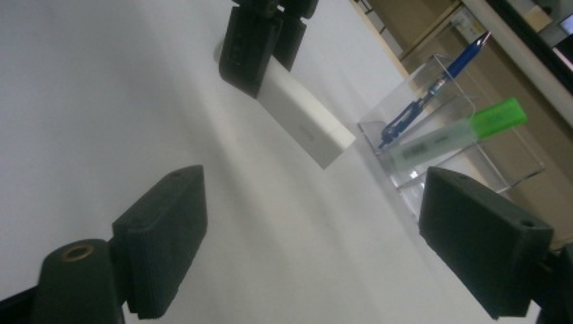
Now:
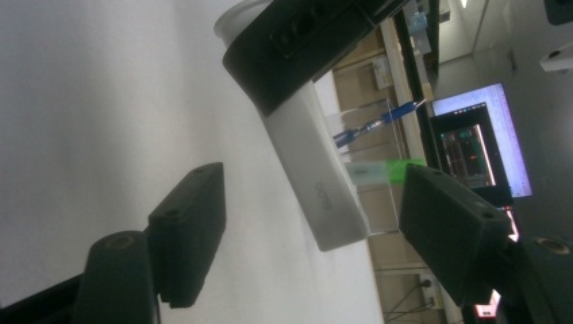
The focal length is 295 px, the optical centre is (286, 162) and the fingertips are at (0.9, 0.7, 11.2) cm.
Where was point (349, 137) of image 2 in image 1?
[415, 108]
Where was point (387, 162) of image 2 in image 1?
[467, 119]
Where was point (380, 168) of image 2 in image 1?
[461, 127]
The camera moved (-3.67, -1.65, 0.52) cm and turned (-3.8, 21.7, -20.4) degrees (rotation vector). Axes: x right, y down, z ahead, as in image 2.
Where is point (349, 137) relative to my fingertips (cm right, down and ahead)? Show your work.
Same point in image 1: (415, 108)
Lens distortion: small
Corrected for the turn = (415, 108) rotated by (3.8, -21.7, 20.4) degrees = (311, 119)
Parallax in x = 311 - 349 = -38 px
Pixels from centre = 311 - 286 = 25 px
Depth = (focal length * move right - pixels from centre * move ahead) / parallax = (295 * (-3.67) - 25 * 0.52) / (-38) = (-1082.65 - 13) / (-38) = -1095.65 / (-38) = 28.8 cm
Right of the camera = (x - centre x) * depth / focal length = (349 - 286) * 28.8 / 295 = 6.2 cm
Down from the camera = (y - centre y) * depth / focal length = (137 - 162) * 28.8 / 295 = -2.4 cm
From the fingertips = (right, down, depth) - fingertips = (6.2, -2.4, 28.8) - (0.9, 0.7, 11.2) = (5.3, -3.1, 17.6) cm
Is that point where the fingertips would close? no
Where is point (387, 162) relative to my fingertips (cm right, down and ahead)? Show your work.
Same point in image 1: (467, 119)
Lens distortion: small
Corrected for the turn = (467, 119) rotated by (3.8, -21.7, 20.4) degrees = (346, 146)
Parallax in x = 346 - 387 = -41 px
Pixels from centre = 346 - 286 = 60 px
Depth = (focal length * move right - pixels from centre * move ahead) / parallax = (295 * (-3.67) - 60 * 0.52) / (-41) = (-1082.65 - 31.2) / (-41) = -1113.85 / (-41) = 27.2 cm
Right of the camera = (x - centre x) * depth / focal length = (387 - 286) * 27.2 / 295 = 9.3 cm
Down from the camera = (y - centre y) * depth / focal length = (162 - 162) * 27.2 / 295 = 0.0 cm
From the fingertips = (right, down, depth) - fingertips = (9.3, 0.0, 27.2) - (0.9, 0.7, 11.2) = (8.4, -0.7, 16.0) cm
Is that point where the fingertips would close? no
